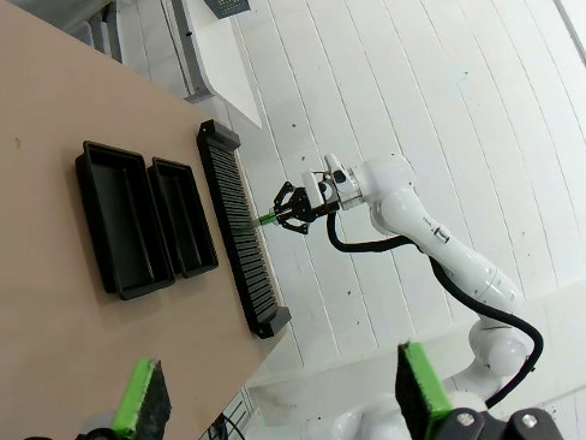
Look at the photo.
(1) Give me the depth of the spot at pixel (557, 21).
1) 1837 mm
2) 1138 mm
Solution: 1)
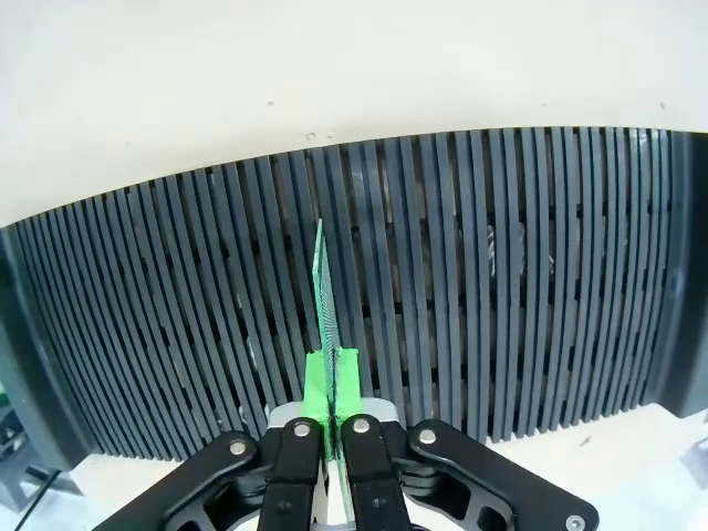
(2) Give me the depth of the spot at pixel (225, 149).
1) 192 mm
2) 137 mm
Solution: 1)
